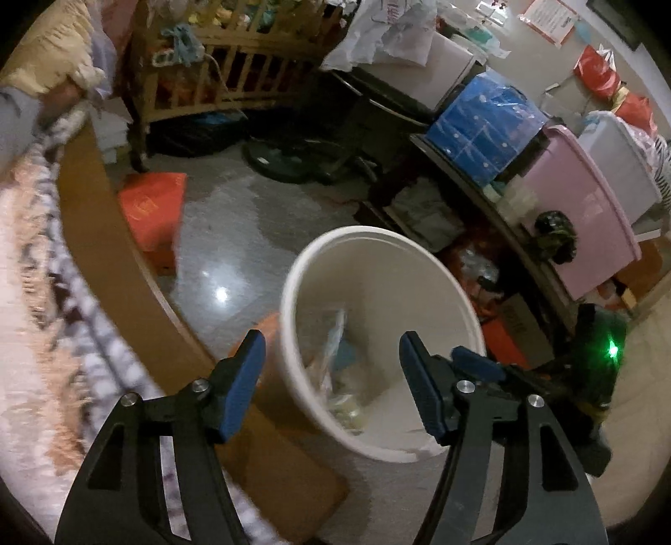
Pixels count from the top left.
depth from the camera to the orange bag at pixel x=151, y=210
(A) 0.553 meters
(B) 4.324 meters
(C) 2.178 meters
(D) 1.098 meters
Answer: (A) 0.553 meters
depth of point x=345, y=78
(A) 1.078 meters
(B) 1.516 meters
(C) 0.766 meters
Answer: (C) 0.766 meters
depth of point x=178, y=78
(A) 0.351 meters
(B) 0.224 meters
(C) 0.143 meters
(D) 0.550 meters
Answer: (D) 0.550 meters
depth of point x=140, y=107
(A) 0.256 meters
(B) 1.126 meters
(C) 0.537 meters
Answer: (C) 0.537 meters
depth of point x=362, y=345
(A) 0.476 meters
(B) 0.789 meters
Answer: (A) 0.476 meters
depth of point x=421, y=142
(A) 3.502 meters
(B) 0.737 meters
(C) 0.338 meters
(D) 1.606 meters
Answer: (B) 0.737 meters
